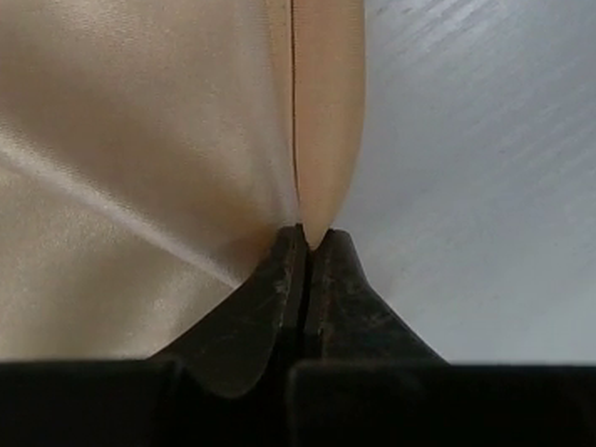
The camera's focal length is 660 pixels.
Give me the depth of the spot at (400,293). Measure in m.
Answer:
0.170 m
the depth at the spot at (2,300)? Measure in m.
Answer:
0.150 m
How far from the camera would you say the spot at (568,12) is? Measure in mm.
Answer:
140 mm
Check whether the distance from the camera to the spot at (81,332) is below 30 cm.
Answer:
Yes
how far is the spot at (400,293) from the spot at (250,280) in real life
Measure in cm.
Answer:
7.0 cm
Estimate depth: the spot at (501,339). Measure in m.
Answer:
0.181 m
